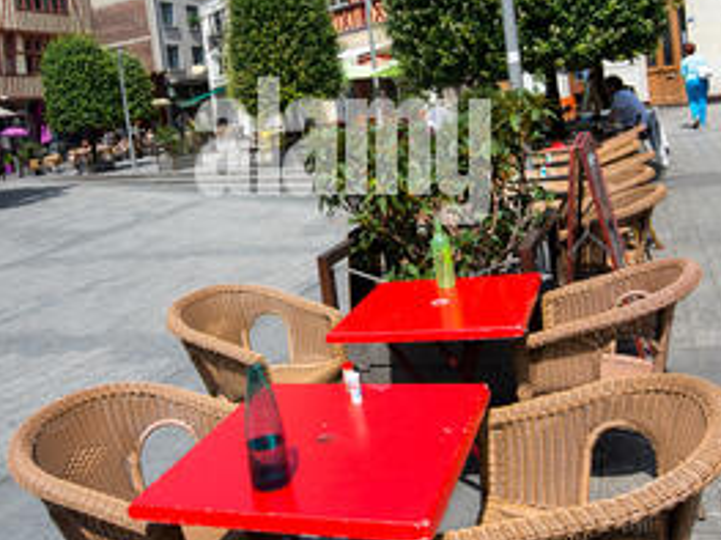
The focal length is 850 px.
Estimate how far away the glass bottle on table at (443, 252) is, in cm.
398.4
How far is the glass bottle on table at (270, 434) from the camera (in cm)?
228.5
